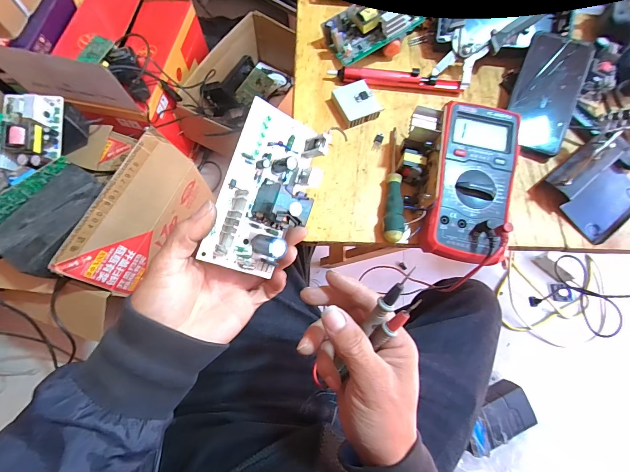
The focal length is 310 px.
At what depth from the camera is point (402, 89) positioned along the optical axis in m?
0.430

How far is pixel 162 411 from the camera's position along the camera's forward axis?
0.826 feet

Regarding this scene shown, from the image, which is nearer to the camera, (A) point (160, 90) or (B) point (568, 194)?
(B) point (568, 194)

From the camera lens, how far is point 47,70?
26.59 inches

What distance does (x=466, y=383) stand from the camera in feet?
1.467

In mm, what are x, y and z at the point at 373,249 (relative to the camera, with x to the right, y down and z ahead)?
(143, 34, 759)

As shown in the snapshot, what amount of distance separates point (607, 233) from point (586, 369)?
859 mm

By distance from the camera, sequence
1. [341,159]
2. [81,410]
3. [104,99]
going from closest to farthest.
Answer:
1. [81,410]
2. [341,159]
3. [104,99]

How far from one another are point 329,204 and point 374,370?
0.665ft

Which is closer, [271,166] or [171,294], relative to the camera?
[171,294]

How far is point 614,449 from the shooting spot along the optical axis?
982mm

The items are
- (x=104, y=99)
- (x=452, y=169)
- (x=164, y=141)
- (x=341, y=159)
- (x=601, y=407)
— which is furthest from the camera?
(x=601, y=407)

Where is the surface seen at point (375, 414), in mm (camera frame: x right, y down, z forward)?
(44, 130, 226)

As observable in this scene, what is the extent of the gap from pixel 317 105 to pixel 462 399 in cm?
45.4

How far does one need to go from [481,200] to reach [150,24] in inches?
37.34

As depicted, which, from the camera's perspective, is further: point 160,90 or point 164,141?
point 160,90

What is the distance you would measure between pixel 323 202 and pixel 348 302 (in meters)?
0.144

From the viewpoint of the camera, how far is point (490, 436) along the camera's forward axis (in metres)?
0.725

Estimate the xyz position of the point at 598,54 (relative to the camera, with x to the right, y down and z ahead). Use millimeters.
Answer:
(381, -243, 417)

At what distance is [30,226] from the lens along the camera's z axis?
53.7cm

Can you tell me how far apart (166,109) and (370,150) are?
0.660m

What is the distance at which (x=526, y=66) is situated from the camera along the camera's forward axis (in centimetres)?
40.4

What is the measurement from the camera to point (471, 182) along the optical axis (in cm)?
34.2
